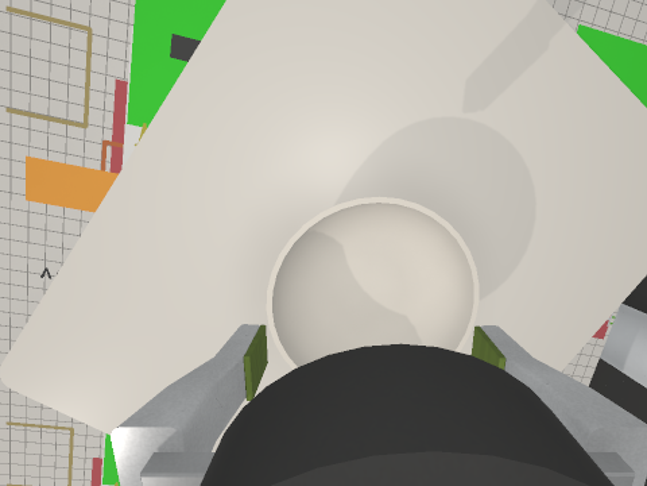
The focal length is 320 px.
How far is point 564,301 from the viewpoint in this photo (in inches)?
8.29

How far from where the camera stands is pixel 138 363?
21.5cm

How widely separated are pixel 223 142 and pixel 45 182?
10.0 cm

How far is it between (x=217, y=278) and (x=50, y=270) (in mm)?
94

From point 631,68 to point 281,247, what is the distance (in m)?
0.242

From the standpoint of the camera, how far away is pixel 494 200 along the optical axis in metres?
0.195

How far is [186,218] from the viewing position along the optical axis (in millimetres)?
195

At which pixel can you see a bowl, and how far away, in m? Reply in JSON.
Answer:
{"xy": [371, 282], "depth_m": 0.201}

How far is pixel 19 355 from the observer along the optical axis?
0.212 m

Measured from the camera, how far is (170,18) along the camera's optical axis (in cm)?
17.4

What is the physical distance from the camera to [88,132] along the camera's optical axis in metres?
0.186

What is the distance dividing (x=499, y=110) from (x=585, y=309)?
0.154 m

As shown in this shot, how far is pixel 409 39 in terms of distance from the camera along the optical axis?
176 mm

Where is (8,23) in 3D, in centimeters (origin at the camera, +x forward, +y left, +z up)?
(17.4, 15.6, 11.0)

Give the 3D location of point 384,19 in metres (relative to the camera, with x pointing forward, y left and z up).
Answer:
(0.173, -0.035, 0.123)
